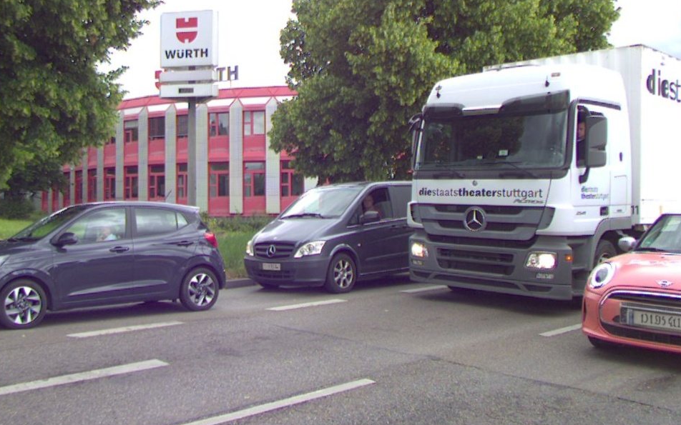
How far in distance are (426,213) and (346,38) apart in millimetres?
9837

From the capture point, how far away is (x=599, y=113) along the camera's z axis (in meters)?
9.71

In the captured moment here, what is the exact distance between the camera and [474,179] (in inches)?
409

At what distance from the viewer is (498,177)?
10.1 m

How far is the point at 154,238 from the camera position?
8976 mm

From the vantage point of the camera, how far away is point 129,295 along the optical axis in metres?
8.69

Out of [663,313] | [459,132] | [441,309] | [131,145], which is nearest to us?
[663,313]

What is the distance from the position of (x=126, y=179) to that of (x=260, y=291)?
33707mm

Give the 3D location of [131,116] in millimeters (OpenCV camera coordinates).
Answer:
(-12909, -5716, 42389)

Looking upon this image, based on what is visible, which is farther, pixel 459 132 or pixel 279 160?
pixel 279 160

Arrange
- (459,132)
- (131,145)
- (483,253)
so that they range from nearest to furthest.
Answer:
1. (483,253)
2. (459,132)
3. (131,145)

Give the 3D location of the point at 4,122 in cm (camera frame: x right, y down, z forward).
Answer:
(-601, -155, 1196)

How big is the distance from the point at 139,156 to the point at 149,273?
1371 inches

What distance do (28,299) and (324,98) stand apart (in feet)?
40.9

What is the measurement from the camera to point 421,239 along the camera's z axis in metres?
11.0

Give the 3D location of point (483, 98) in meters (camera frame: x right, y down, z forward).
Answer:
(1.99, -1.56, 10.52)

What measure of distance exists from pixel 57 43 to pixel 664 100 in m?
9.49

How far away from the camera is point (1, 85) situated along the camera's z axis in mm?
10581

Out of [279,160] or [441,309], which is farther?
[279,160]

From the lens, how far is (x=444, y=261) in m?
10.7

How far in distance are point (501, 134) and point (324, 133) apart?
8.12 metres

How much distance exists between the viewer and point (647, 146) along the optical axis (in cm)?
1123

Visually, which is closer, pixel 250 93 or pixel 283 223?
pixel 283 223
